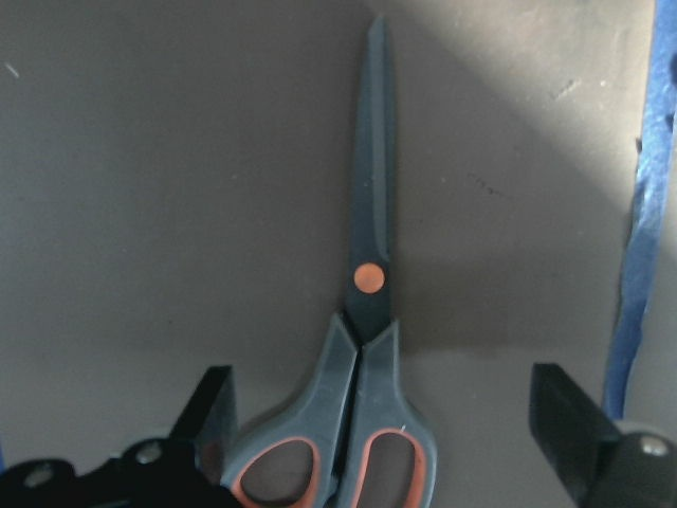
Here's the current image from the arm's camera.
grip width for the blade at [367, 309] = 12 mm
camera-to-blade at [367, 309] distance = 166 mm
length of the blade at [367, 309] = 101 mm
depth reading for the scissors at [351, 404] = 174 mm
